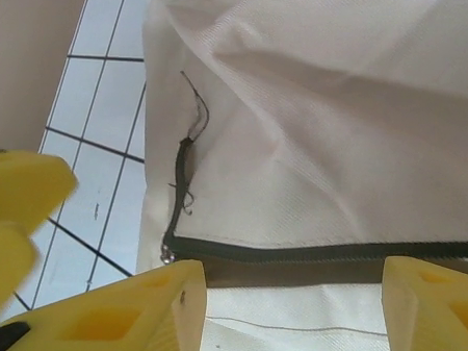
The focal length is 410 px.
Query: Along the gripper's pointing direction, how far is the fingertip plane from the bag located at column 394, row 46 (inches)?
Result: 4.0 inches
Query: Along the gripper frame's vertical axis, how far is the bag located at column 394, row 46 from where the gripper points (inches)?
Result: Up by 1.0 inches
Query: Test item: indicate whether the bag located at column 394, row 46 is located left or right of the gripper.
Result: Right
